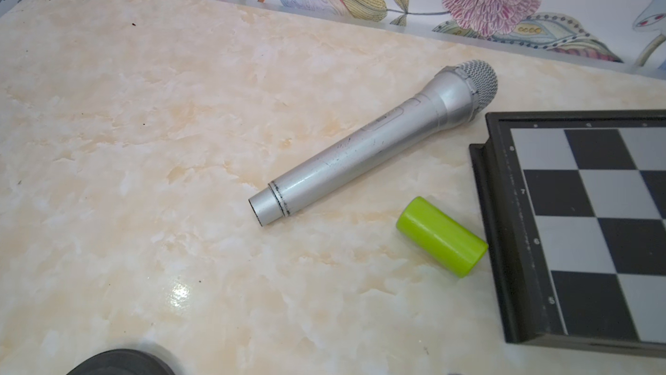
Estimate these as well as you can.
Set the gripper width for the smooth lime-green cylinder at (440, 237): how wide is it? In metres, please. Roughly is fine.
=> Around 0.03 metres, I'd say.
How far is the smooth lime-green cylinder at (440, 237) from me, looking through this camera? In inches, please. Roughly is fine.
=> That's 9 inches.
